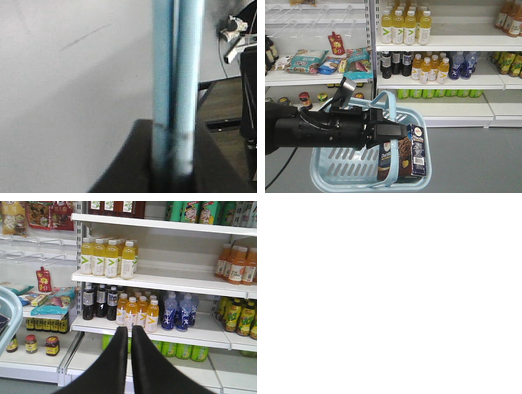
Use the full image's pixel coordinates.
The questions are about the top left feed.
<question>What distance separates the grip seen at column 176, row 59 from the camera in m?</question>
<answer>0.092</answer>
<question>What distance separates the point at column 204, row 144 from the camera in m?</question>
<answer>0.099</answer>
<question>What distance separates the point at column 8, row 147 from the camera in m?</question>
<answer>1.393</answer>
<question>What distance separates the point at column 10, row 107 from the camera in m?</question>
<answer>1.418</answer>
<question>What distance separates the point at column 154, row 94 from the camera in m?</question>
<answer>0.098</answer>
